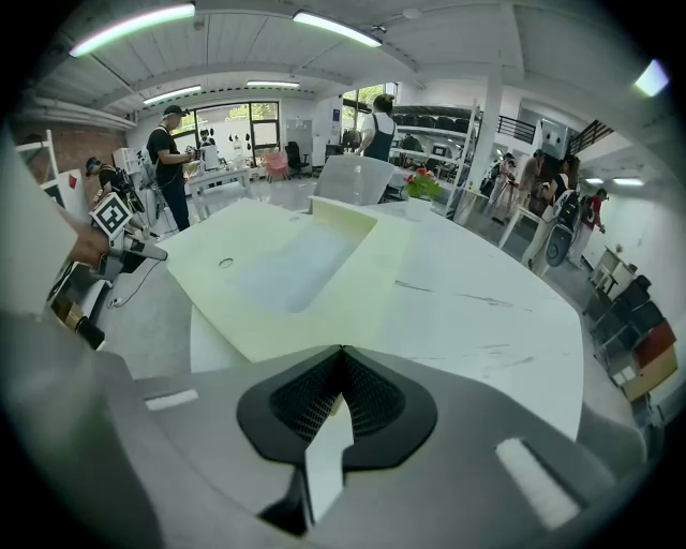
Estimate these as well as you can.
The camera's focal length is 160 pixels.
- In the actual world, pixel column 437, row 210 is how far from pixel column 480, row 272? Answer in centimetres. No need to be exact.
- 288 centimetres
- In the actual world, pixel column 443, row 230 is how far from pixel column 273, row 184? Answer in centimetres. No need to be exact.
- 490 centimetres
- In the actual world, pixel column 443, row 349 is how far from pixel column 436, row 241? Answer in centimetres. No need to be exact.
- 28 centimetres
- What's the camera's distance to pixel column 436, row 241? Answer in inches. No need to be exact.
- 15 inches
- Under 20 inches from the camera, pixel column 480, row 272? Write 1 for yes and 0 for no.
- 1
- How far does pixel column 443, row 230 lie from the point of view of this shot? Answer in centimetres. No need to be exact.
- 43 centimetres
